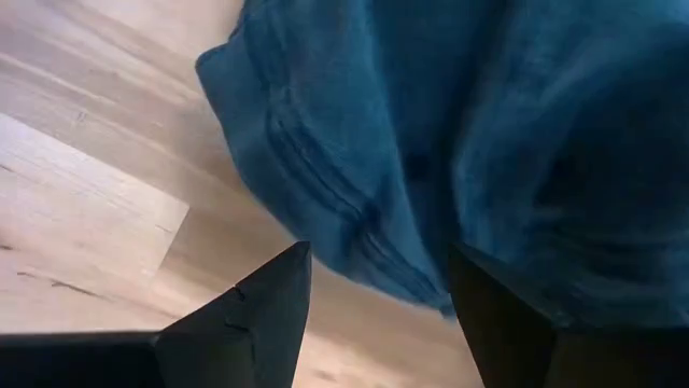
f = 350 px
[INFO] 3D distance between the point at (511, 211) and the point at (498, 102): 3.6 centimeters
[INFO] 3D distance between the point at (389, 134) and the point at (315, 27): 3.3 centimeters
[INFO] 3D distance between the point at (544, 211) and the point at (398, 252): 4.7 centimeters
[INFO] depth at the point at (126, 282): 15.3 centimeters
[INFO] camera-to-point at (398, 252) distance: 10.9 centimeters
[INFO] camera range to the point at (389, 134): 9.6 centimeters
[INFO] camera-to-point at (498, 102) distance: 9.2 centimeters
